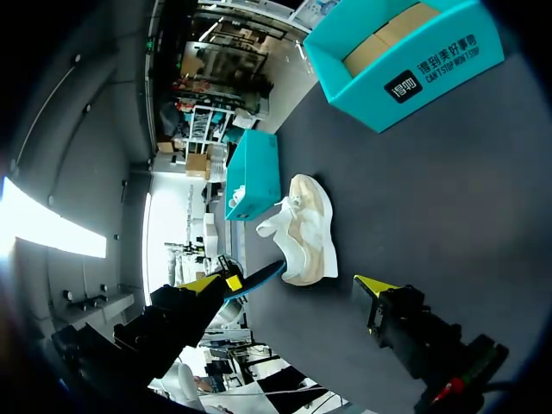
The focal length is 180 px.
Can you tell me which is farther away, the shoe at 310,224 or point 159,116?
Point 159,116.

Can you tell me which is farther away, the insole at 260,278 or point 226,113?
Point 226,113.

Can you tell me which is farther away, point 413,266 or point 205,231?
Point 205,231.

